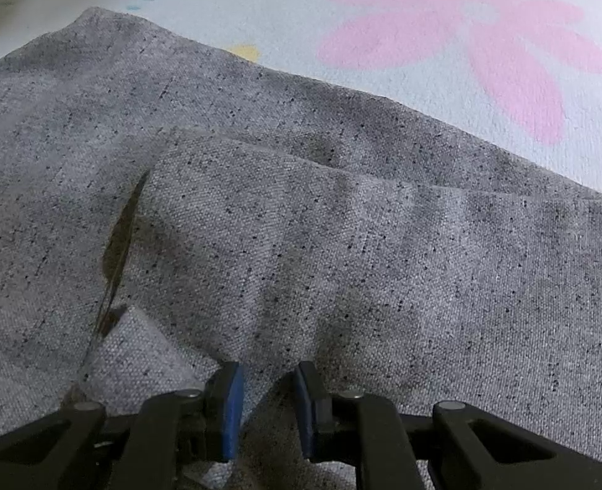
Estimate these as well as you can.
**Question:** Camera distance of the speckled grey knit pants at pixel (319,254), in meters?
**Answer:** 0.149 meters

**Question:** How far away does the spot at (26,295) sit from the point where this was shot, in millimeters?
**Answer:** 137 millimeters

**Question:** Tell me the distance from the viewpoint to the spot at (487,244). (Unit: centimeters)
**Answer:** 16.1 centimeters

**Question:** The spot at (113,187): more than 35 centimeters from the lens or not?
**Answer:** No

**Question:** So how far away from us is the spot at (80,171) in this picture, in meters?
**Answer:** 0.168 meters

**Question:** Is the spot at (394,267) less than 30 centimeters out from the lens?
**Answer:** Yes

